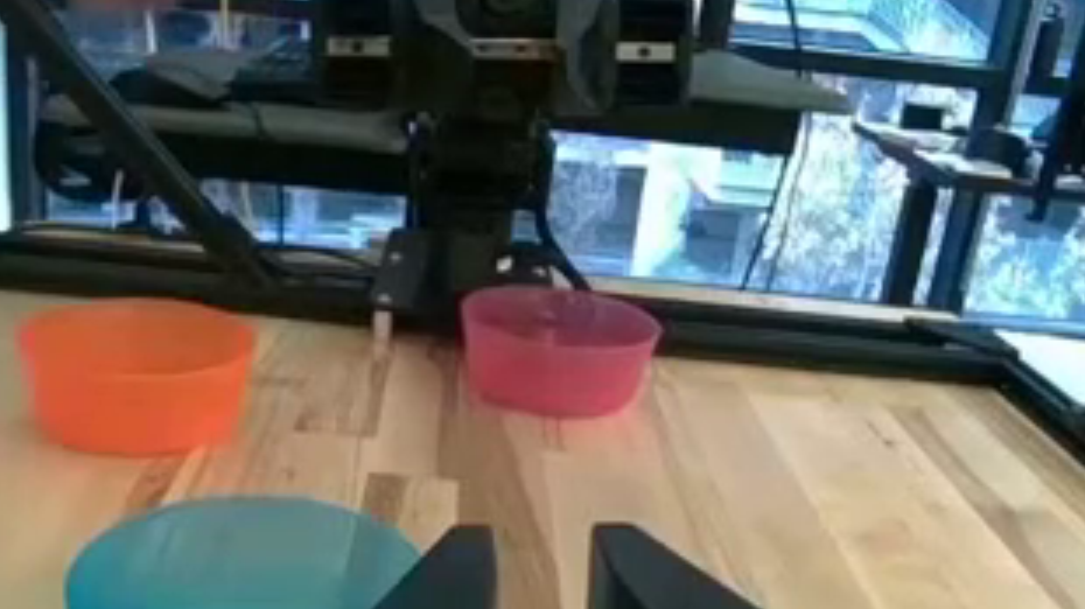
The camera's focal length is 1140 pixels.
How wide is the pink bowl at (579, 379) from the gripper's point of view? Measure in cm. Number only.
10.7
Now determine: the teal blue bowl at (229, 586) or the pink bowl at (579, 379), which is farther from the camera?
pink bowl
